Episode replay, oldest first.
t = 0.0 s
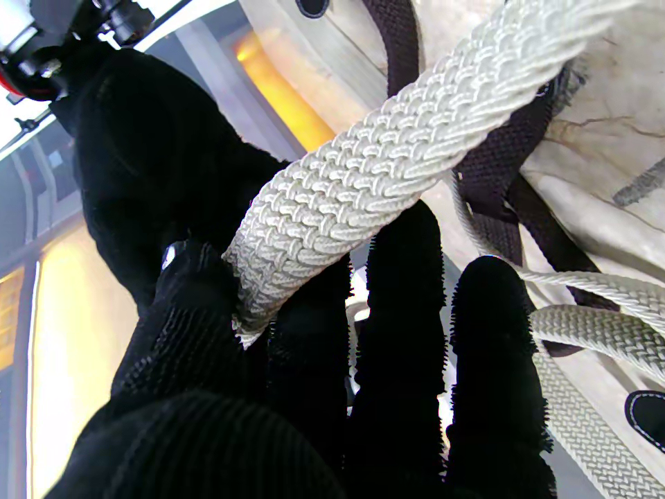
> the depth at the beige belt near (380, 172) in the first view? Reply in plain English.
Maybe 0.091 metres.
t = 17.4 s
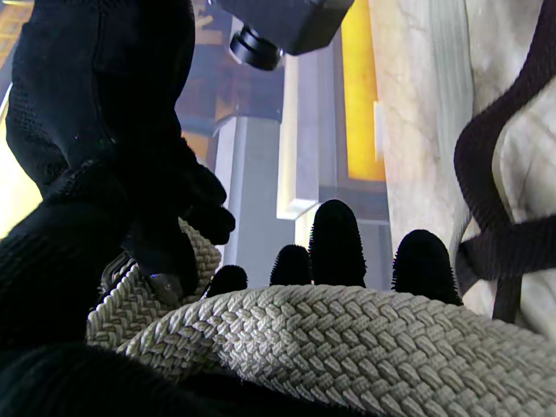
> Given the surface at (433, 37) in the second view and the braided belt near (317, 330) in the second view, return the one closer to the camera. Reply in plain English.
The braided belt near (317, 330) in the second view, it seems.
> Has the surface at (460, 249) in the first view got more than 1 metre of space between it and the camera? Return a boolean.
false
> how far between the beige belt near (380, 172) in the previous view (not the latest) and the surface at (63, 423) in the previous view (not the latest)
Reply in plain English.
approx 0.621 metres
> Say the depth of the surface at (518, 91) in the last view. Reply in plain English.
It's 0.192 metres away.
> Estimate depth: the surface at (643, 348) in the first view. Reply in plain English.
It's 0.184 metres away.
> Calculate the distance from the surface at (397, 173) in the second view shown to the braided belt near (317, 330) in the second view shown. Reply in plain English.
Roughly 0.460 metres in a straight line.
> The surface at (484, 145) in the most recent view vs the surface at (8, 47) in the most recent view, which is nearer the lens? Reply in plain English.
The surface at (484, 145) in the most recent view is the nearer one.
